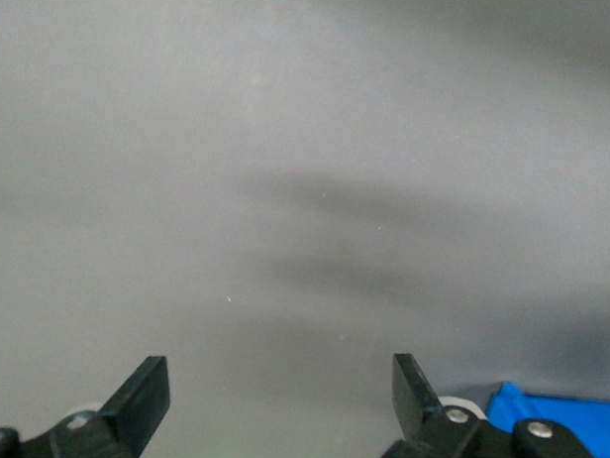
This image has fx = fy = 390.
[request] If I'm looking through this camera, how far away is the point at (342, 18)?
[reply] Somewhere near 395 millimetres.
[request] Give the depth of the point at (276, 411) relative to the camera.
[reply] Close to 558 millimetres.
[request] How much extra depth does the point at (187, 343) have over the point at (228, 176)?
[reply] 73 millimetres.
